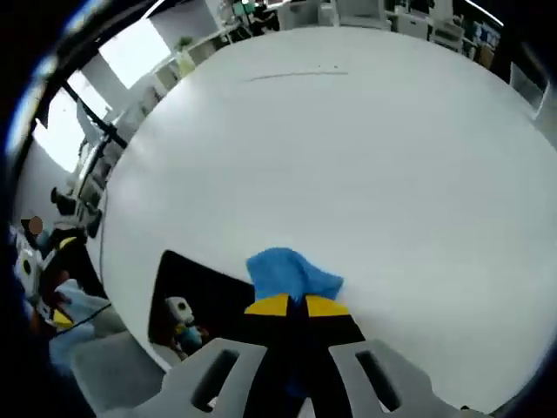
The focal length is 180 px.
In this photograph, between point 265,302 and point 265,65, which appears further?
point 265,65

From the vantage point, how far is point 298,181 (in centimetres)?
21.2

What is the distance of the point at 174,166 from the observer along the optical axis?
30.3 centimetres

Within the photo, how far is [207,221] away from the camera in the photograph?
0.23 meters

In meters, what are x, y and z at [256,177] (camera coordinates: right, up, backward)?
(-0.039, 0.045, -0.231)

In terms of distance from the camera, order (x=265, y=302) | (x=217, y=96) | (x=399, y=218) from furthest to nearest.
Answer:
(x=217, y=96) > (x=399, y=218) > (x=265, y=302)

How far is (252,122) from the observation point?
0.28 metres

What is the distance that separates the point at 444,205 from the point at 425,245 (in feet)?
0.19

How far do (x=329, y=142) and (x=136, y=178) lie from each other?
1.546 feet

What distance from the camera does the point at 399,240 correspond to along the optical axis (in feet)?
0.51

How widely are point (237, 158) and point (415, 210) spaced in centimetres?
24.3

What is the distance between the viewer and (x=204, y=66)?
2.143 ft

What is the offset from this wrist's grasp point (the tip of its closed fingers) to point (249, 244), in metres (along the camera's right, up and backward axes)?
(-0.052, 0.020, -0.070)

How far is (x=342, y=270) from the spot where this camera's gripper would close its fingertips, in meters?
0.05

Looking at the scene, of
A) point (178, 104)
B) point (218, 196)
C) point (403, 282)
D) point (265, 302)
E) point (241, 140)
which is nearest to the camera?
point (265, 302)

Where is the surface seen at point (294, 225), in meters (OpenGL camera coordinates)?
(0.008, -0.013, -0.192)

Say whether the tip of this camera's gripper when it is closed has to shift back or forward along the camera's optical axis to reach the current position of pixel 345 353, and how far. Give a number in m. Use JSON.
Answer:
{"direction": "back", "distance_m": 0.076}

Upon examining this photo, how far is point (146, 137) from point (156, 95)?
4.11 m

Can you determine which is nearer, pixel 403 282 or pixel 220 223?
pixel 403 282

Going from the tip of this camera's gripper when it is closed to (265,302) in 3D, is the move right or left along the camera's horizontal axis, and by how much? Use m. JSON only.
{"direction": "left", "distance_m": 0.024}

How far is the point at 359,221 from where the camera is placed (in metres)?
0.18

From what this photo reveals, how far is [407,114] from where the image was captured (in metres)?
0.21

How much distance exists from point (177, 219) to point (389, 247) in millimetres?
281

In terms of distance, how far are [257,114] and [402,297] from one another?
337 mm

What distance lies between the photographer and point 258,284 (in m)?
0.12

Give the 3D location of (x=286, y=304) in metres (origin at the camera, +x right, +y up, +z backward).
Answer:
(0.000, -0.050, -0.092)

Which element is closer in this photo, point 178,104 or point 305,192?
point 305,192
